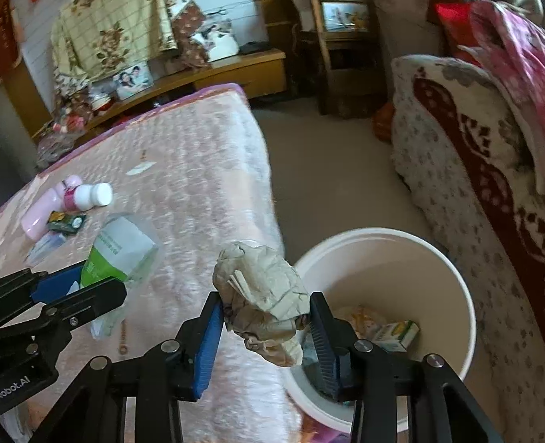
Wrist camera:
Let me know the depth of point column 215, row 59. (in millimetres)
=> 1340 mm.
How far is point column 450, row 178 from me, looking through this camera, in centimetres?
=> 51.4 cm.
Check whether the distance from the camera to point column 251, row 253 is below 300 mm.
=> Yep.
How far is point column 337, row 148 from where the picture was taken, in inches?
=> 44.1 in.
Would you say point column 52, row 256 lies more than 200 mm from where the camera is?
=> Yep.
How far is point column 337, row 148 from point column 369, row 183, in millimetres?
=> 289 mm.
